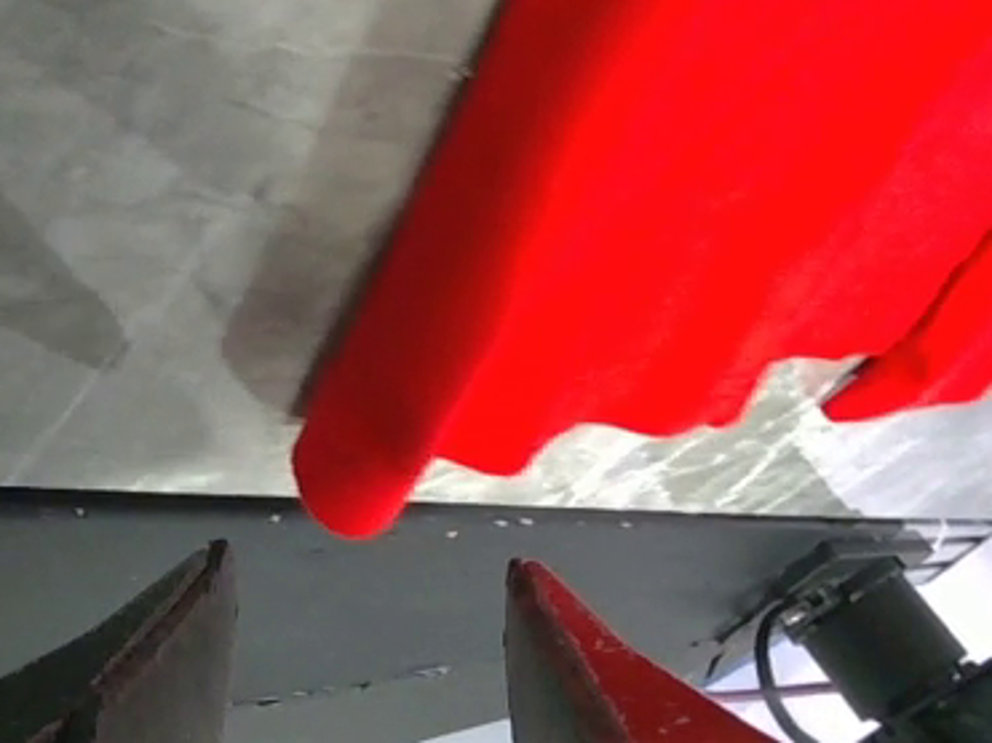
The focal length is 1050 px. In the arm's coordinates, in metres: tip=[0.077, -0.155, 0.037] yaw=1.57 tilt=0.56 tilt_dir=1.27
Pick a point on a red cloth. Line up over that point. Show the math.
Red cloth: pixel (846, 81)
Where the gripper would land: (305, 470)
Offset right in the image ≈ 0.100 m
Offset up in the image ≈ 0.027 m
Image right, in the arm's axes = (cos(yaw), sin(yaw)) = (cos(1.57), sin(1.57)) = (0.001, 1.000)
Image up, in the arm's axes = (-sin(yaw), cos(yaw)) = (-1.000, 0.001)
Move = offset right × image right + offset up × image up = 0.100 × (0.001, 1.000) + 0.027 × (-1.000, 0.001) = (-0.027, 0.100) m
New position = tip + move = (0.077, -0.155) + (-0.027, 0.100) = (0.050, -0.055) m
Length of the move = √((-0.027)² + 0.100²) = 0.104 m
Lined up already (within 0.02 m)? 0.104 ≥ 0.02, so no
